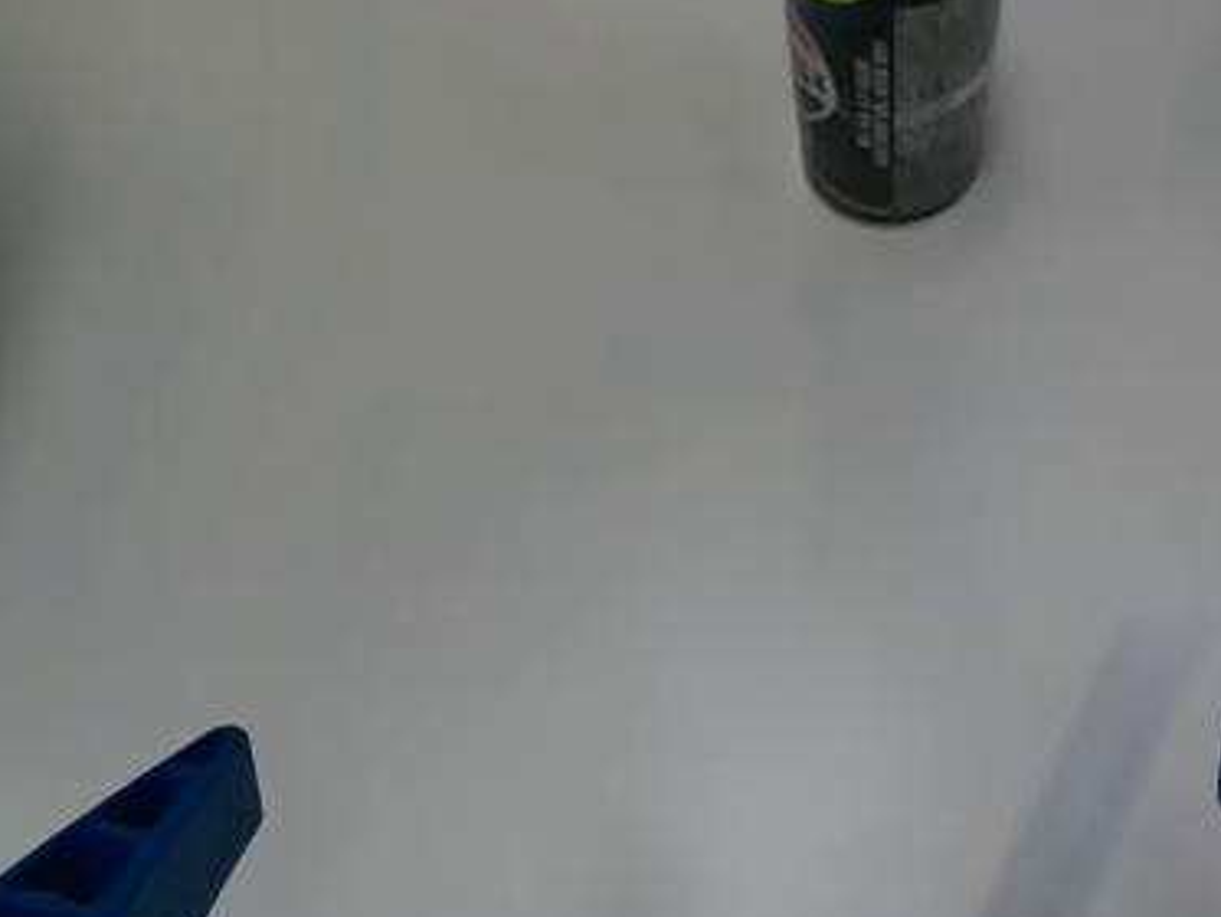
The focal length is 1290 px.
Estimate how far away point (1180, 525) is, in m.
0.32
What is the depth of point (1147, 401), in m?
0.33
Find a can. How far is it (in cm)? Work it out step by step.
Position in the image: (892, 4)
Edge pixels: (787, 9), (1000, 9)
Size in pixels = 1000 − 787 = 213 px
Actual size ≈ 5.0 cm
Distance = focal length × actual size / size in pixels = 1290 × 5.0 / 213 = 30.3 cm
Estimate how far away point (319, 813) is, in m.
0.30
